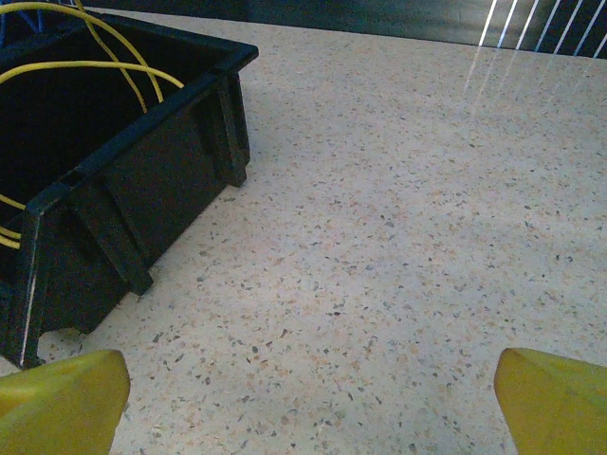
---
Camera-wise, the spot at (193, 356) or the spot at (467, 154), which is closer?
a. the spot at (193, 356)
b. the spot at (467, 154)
a
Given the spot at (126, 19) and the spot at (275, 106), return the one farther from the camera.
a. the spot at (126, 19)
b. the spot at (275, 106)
b
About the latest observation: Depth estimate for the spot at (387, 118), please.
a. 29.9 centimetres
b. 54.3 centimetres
a
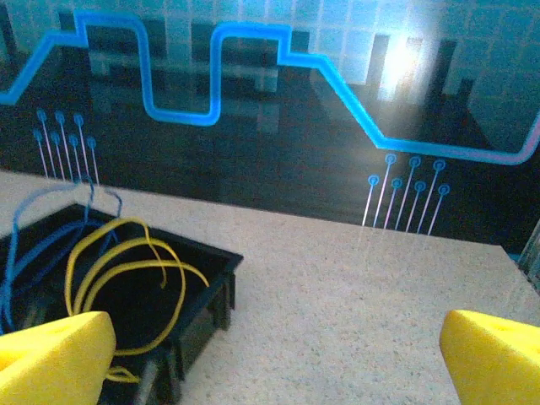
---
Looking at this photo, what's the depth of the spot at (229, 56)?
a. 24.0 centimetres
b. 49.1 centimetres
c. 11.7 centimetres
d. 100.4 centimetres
b
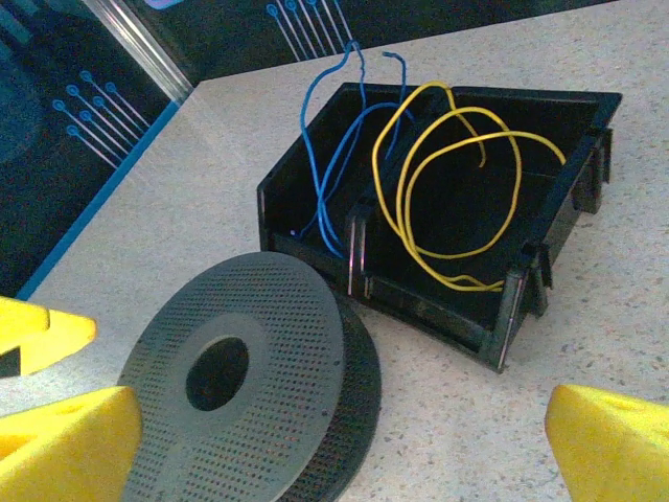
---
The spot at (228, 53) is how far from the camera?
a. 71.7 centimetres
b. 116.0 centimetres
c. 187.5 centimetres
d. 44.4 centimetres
a
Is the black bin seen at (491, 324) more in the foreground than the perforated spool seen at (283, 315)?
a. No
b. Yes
b
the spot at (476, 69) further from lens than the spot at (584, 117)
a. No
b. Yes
b
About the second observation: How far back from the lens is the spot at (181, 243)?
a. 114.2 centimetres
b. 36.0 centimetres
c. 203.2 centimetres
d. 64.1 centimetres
b
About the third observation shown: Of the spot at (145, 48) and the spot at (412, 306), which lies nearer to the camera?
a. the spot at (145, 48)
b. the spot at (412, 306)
b
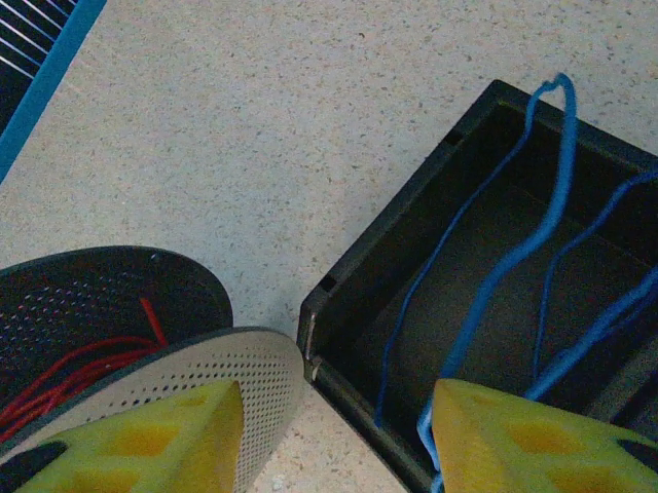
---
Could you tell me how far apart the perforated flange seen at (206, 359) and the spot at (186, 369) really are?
0.8 centimetres.
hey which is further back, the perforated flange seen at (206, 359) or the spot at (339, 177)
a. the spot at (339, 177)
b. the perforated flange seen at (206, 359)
a
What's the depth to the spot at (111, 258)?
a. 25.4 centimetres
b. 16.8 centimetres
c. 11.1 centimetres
b
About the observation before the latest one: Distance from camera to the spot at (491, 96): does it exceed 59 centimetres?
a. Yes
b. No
b
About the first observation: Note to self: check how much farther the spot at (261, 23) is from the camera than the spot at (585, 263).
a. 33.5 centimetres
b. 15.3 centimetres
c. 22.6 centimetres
c
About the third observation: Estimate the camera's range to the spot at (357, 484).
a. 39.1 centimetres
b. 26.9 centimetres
b
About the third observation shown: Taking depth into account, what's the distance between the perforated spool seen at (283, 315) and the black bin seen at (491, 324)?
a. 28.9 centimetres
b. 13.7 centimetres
b
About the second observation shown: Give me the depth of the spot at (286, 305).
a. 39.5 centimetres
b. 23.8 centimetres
a
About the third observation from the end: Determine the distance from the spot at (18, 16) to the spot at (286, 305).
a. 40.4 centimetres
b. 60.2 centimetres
b
